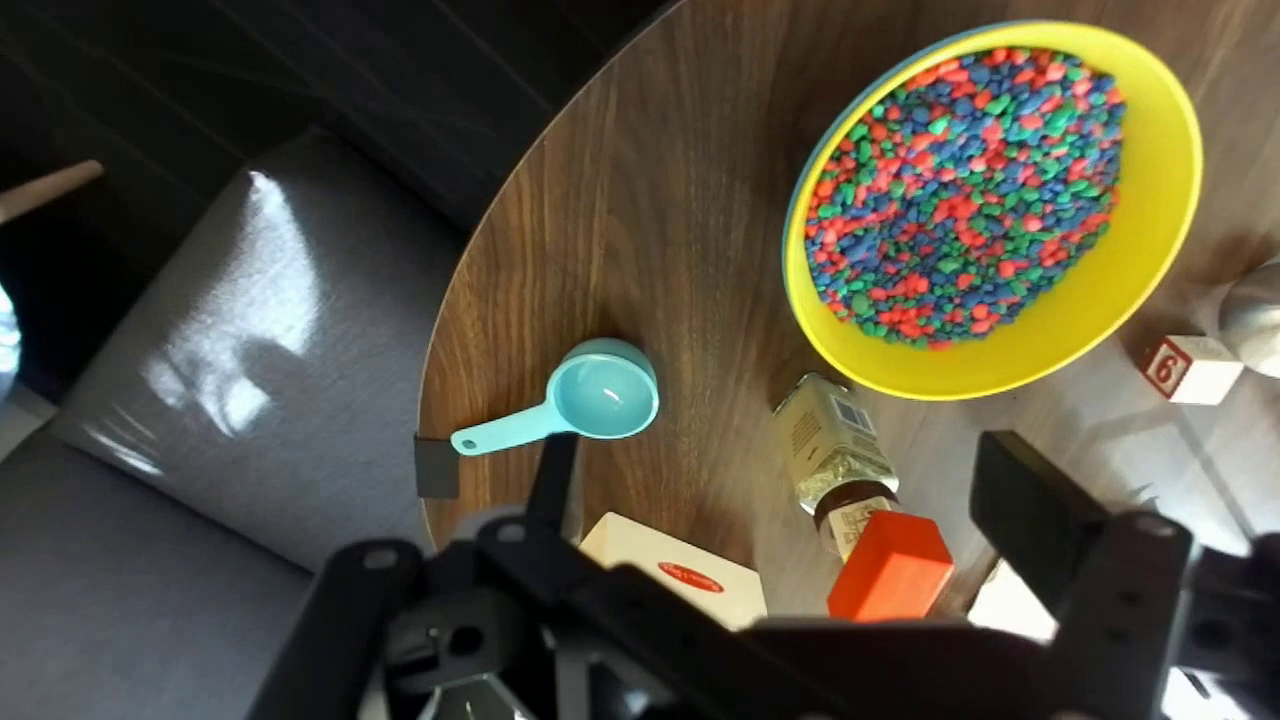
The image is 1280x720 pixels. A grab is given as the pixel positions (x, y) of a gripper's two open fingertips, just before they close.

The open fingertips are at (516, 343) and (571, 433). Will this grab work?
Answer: Yes

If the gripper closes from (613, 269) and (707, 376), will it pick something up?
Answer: No

